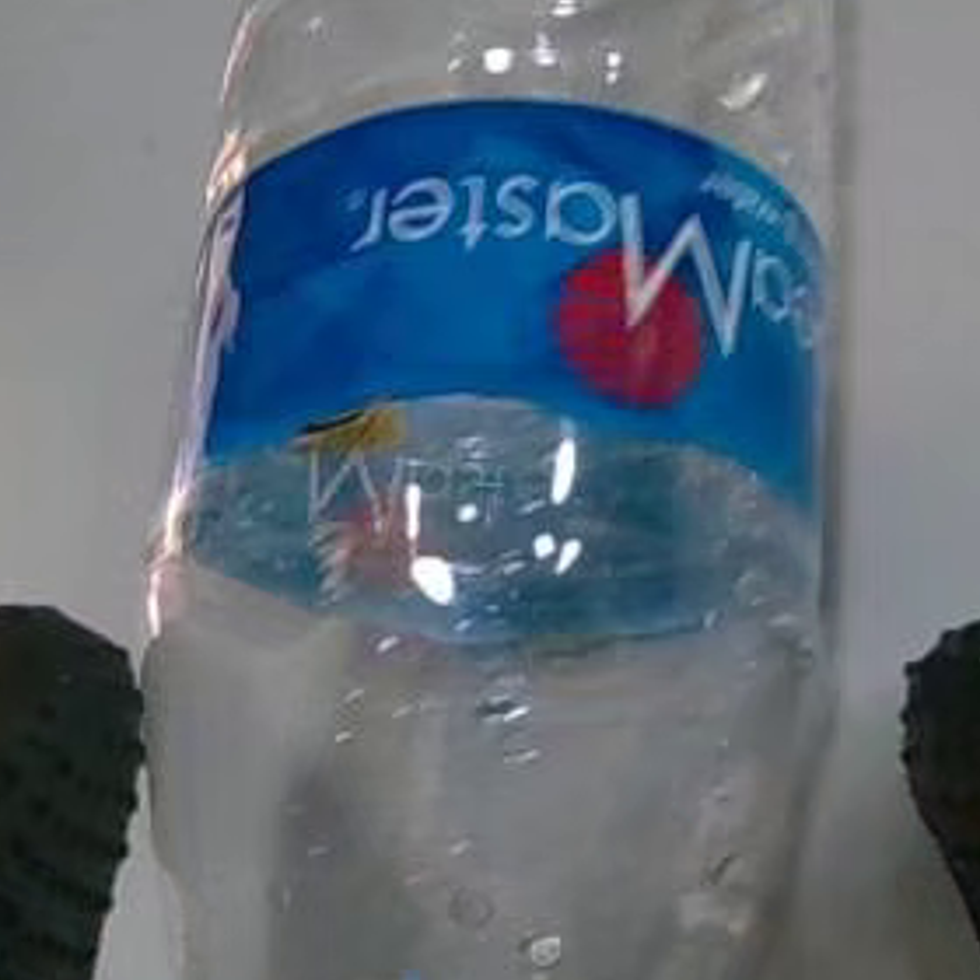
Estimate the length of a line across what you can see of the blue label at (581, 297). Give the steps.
True size: about 4.7 cm
Edge pixels: (212, 267), (822, 318)
Apparent size = sqrt((822 - 212)^2 + (318 - 267)^2) = 612 px
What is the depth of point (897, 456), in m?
0.123
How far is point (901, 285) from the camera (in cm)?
13.0
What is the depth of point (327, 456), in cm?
10.0
